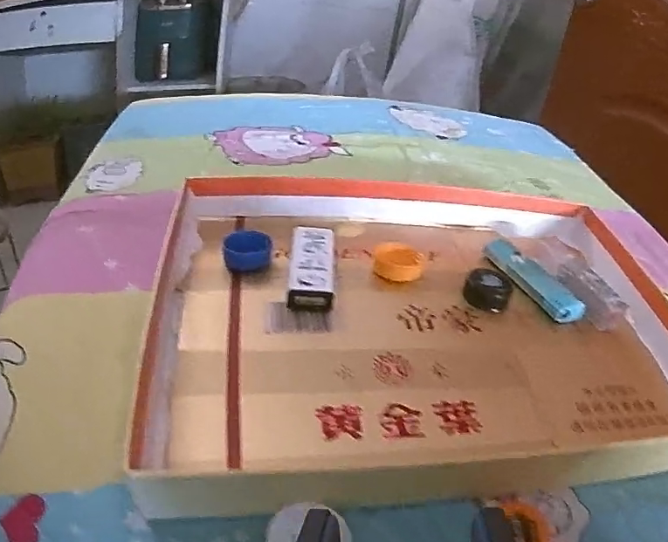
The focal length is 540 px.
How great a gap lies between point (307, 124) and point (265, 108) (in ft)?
0.23

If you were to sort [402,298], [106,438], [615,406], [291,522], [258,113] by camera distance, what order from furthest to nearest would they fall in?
[258,113] → [402,298] → [615,406] → [106,438] → [291,522]

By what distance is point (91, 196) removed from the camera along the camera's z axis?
390 millimetres

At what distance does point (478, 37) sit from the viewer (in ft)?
4.51

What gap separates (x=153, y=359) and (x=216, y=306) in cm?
6.1

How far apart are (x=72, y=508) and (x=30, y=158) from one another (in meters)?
1.80

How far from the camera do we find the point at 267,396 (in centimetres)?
23.8

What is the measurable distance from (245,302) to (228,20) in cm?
147.6

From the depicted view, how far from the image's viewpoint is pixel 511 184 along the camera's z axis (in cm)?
48.8

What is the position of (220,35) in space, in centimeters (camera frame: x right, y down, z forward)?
(-38.3, -78.0, 161.2)

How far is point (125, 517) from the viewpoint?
7.12 inches

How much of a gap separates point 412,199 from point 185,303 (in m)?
0.18

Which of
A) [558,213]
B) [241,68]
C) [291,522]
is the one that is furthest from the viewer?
[241,68]

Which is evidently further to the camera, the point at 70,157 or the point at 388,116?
the point at 70,157

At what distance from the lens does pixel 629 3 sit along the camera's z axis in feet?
2.63

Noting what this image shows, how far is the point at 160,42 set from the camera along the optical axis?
5.150 ft

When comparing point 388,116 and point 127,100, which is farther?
point 127,100

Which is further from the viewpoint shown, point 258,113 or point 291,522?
point 258,113

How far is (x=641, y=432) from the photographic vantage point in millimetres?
240

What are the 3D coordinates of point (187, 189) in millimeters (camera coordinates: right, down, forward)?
(-97, -56, 346)

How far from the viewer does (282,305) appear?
289mm

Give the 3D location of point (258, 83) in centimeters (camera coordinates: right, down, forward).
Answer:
(-29.9, -71.8, 194.2)

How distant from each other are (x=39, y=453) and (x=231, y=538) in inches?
3.78
